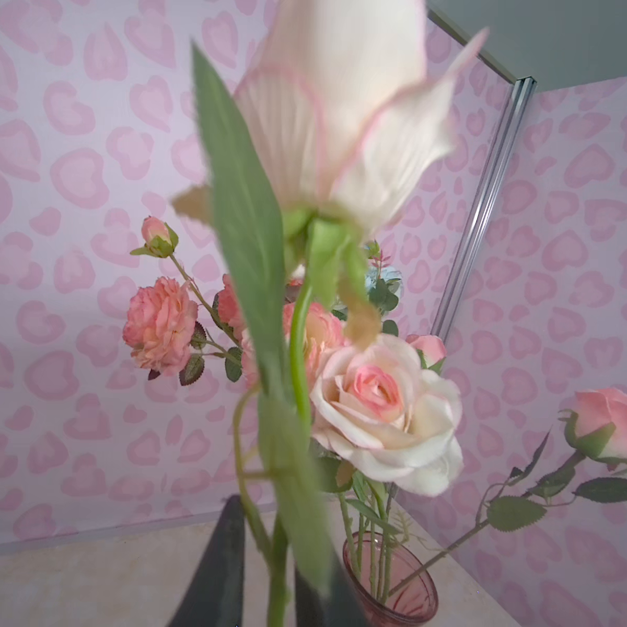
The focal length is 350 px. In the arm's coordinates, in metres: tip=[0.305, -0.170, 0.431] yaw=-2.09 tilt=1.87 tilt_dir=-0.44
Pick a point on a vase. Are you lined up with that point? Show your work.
Vase: at (411, 606)
Spot straight below the gripper: (269, 510)
Offset right in the image ≈ 0.208 m
Offset up in the image ≈ 0.222 m (as if seen from straight overhead; perspective puts the point's pixel below the landing spot)
Image right, in the arm's axes = (cos(yaw), sin(yaw)) = (cos(-2.09), sin(-2.09)) = (-0.496, -0.868)
Image up, in the arm's axes = (-sin(yaw), cos(yaw)) = (0.868, -0.496)
Move = offset right × image right + offset up × image up = 0.208 × (-0.496, -0.868) + 0.222 × (0.868, -0.496) = (0.090, -0.291) m
Target = tip + move = (0.305, -0.170) + (0.090, -0.291) = (0.395, -0.461) m
Length of the move = √(0.090² + (-0.291)²) = 0.305 m
Lined up (within 0.02 m)? 0.305 ≥ 0.02, so no
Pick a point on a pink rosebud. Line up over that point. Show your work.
Pink rosebud: at (606, 406)
Spot straight below the gripper: (269, 510)
Offset right in the image ≈ 0.290 m
Offset up in the image ≈ 0.192 m
Image right, in the arm's axes = (cos(yaw), sin(yaw)) = (cos(-2.09), sin(-2.09)) = (-0.496, -0.868)
Image up, in the arm's axes = (-sin(yaw), cos(yaw)) = (0.868, -0.496)
Move = offset right × image right + offset up × image up = 0.290 × (-0.496, -0.868) + 0.192 × (0.868, -0.496) = (0.023, -0.347) m
Target = tip + move = (0.305, -0.170) + (0.023, -0.347) = (0.328, -0.517) m
Length of the move = √(0.023² + (-0.347)²) = 0.348 m
Lined up already (within 0.02 m)? 0.348 ≥ 0.02, so no
